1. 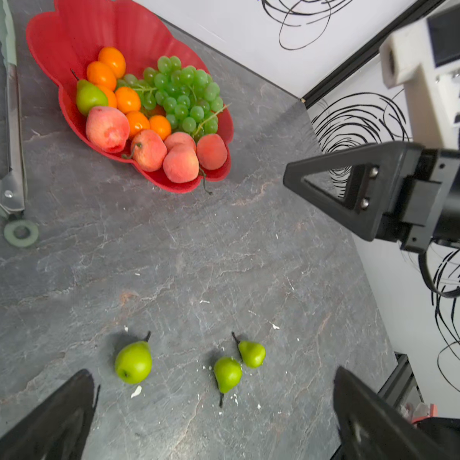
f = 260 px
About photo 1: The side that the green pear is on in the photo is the left.
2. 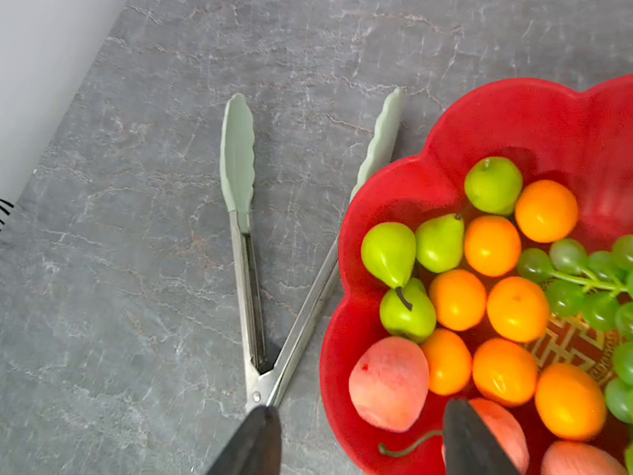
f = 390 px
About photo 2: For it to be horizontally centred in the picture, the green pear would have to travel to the left.
